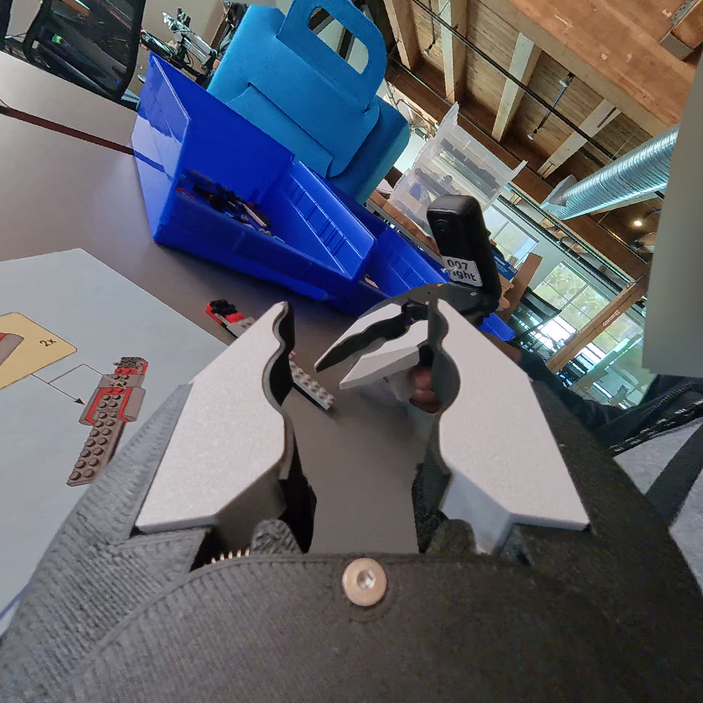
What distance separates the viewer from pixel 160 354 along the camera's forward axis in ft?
0.695

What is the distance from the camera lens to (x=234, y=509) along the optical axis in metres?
0.066

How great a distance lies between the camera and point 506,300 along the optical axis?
1807 mm

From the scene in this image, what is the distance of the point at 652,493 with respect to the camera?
0.247 meters

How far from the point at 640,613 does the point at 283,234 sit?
532mm

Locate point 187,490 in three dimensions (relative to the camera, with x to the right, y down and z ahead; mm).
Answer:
(-30, 25, 69)

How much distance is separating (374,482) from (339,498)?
1.56 inches

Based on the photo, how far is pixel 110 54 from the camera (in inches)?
76.27

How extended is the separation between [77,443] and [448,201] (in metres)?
0.284

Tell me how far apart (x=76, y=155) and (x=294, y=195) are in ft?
0.859

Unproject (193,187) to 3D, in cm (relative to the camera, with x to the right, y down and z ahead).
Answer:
(-20.5, -21.6, 46.3)

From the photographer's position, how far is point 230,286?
0.333 metres

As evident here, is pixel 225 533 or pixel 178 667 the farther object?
pixel 225 533

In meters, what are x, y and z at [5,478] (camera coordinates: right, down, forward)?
(-0.116, 0.042, 0.126)

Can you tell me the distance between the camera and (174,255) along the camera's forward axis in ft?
1.025

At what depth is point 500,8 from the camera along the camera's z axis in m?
3.076

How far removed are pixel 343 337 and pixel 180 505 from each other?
0.768 feet

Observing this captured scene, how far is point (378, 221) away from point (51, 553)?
71.5 cm

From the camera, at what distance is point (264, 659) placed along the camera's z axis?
4.5 cm
